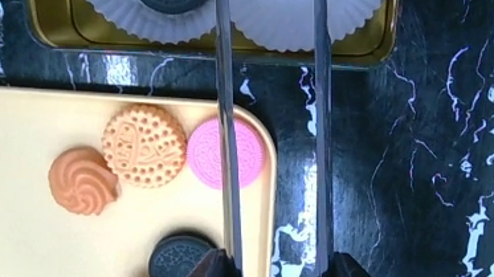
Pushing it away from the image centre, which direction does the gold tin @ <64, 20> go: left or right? Left
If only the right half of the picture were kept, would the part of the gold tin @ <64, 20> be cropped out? Yes
